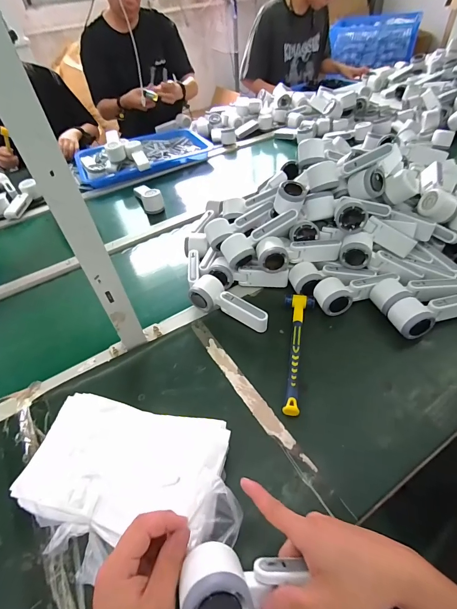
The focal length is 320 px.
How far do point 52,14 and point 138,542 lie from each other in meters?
2.895

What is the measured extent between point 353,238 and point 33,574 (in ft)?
2.317

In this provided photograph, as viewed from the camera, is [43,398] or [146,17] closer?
[43,398]

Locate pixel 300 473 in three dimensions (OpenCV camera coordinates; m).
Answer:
(0.098, 0.228, 0.435)

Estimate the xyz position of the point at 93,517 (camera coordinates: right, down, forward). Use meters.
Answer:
(-0.157, 0.247, 0.373)

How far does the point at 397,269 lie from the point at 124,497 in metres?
0.601

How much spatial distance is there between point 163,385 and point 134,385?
0.155 ft

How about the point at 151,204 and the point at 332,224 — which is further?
the point at 151,204

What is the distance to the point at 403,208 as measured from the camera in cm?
69.2

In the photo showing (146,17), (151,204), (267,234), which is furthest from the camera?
(146,17)

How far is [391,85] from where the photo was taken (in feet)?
4.640

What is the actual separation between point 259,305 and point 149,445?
32.8 cm

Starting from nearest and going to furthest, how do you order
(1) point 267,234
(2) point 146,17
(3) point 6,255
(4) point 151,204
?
(1) point 267,234, (4) point 151,204, (3) point 6,255, (2) point 146,17

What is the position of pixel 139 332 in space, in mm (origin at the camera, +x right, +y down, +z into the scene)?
(-160, 51, 576)

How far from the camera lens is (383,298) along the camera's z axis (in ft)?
1.934

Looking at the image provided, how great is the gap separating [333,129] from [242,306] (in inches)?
38.12

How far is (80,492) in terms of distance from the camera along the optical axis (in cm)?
38.5

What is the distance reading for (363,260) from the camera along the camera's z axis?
2.046 feet

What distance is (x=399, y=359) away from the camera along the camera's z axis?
55.5 cm

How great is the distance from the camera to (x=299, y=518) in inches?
11.88

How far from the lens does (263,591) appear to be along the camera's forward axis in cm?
27.8

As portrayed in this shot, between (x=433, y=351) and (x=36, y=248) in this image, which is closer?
(x=433, y=351)

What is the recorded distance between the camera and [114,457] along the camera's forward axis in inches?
16.08
